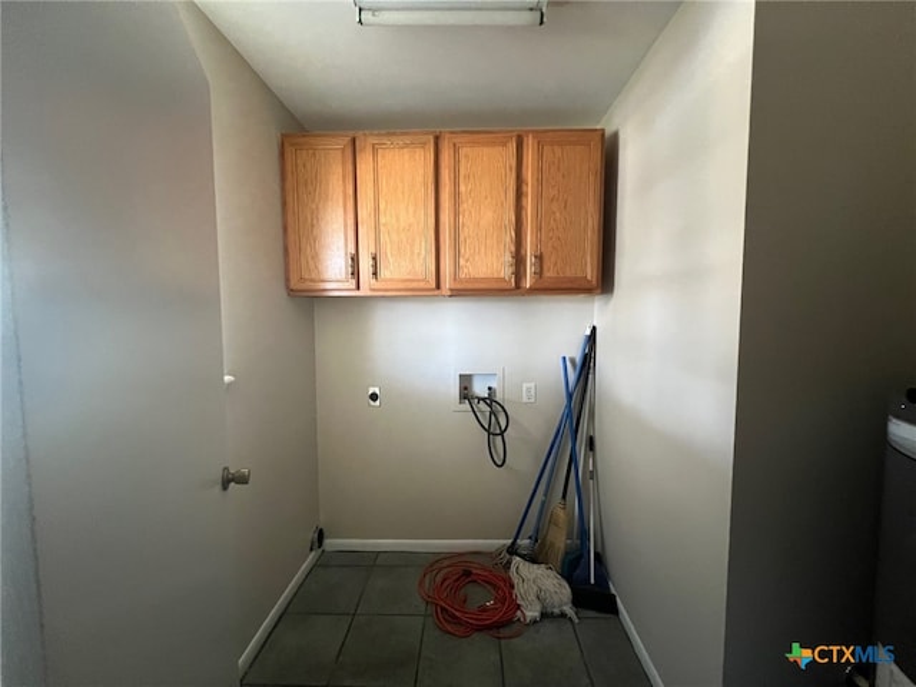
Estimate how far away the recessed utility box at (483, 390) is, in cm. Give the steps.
Edge pixels: (457, 390), (503, 390)
True size ≈ 28.1 cm
Size in the image = 503 - 457 = 46 px
Focal length ≈ 370 px
Distance from the camera = focal length · true size / size in the image = 370 · 28.1 / 46 = 226.0 cm
